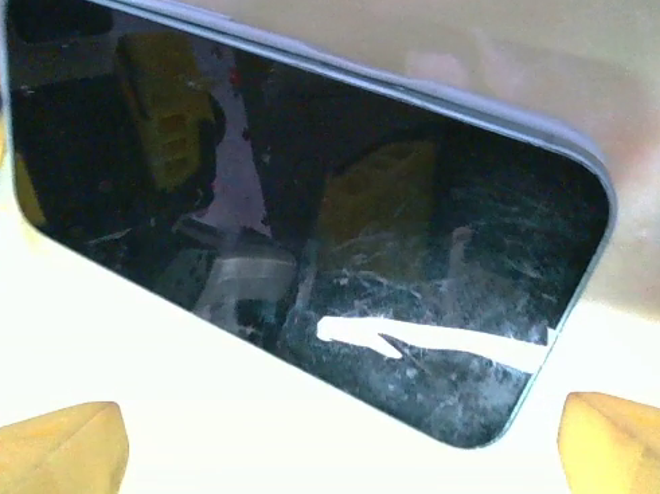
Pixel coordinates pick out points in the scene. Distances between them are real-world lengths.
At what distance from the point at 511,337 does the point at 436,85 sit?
0.06 metres

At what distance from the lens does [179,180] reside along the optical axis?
0.426 feet

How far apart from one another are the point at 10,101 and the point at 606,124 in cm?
15.0

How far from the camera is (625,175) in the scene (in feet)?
0.33

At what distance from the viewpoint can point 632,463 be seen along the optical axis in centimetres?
7.4

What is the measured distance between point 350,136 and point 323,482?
0.12 metres

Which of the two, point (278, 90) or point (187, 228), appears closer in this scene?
point (278, 90)

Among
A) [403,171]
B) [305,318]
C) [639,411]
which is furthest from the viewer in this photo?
[305,318]

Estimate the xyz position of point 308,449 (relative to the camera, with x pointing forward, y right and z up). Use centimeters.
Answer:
(16.6, -0.7, -6.3)

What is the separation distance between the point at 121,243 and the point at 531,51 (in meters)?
0.11

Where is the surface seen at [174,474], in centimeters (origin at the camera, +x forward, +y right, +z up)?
(20.0, -5.8, -8.5)

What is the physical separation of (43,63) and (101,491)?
0.10 metres

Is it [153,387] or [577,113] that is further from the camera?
[153,387]

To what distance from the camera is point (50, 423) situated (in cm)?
8.3

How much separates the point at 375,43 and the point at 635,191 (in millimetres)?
61

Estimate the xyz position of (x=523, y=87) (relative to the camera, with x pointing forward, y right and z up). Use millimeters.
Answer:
(102, 39, 32)

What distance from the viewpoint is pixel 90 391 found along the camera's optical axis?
0.20 m

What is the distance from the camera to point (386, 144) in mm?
105

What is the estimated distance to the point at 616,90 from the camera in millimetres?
96

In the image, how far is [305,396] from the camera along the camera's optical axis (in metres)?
0.16

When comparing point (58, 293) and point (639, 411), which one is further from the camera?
point (58, 293)

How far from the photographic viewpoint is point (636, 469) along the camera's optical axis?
0.07 metres

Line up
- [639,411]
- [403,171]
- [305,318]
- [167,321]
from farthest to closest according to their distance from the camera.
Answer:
1. [167,321]
2. [305,318]
3. [403,171]
4. [639,411]
